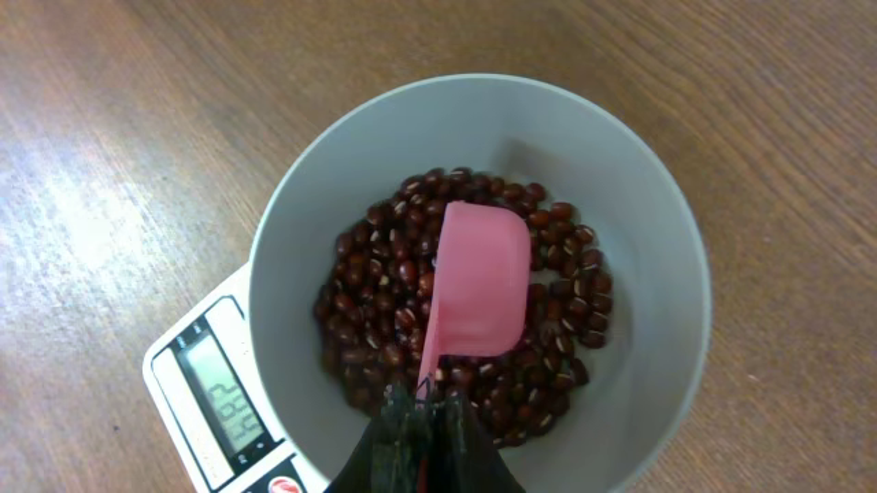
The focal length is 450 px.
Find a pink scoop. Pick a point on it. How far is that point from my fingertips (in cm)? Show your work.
Where the fingertips would meet: pixel (433, 409), depth: about 9.5 cm
Pink scoop: pixel (483, 260), depth: about 12.2 cm
Ahead = object depth - fingertip depth = 12.2 - 9.5 = 2.7 cm
Right of the fingertips: about 1.3 cm
Down from the fingertips: about -3.1 cm
Distance = sqrt(ahead^2 + right^2 + down^2) = sqrt(2.7^2 + 1.3^2 + (-3.1)^2) = 4.3 cm
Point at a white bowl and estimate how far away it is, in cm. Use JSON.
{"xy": [503, 125], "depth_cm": 14.1}
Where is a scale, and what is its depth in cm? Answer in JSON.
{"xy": [241, 458], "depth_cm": 18.7}
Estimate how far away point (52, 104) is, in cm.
27.1
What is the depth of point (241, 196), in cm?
23.4
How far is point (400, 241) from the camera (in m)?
0.16
